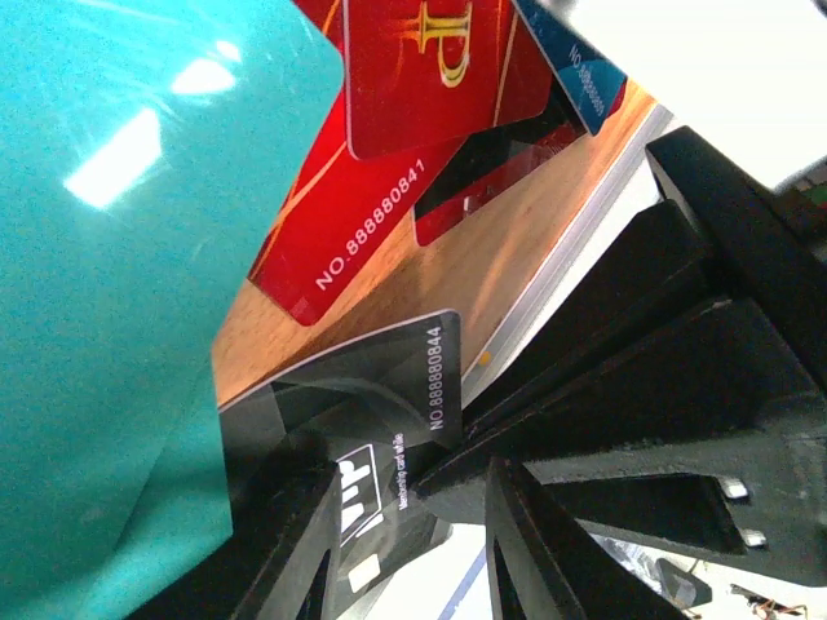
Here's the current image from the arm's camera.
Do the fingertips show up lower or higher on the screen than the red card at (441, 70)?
lower
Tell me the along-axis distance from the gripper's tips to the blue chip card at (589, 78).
5.5 centimetres
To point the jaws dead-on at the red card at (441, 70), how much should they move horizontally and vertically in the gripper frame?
0.4 centimetres right, then 7.1 centimetres up
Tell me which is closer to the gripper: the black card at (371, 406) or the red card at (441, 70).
the black card
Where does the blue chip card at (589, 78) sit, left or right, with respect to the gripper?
right
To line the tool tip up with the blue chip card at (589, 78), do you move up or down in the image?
up
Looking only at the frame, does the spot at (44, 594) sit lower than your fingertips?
yes
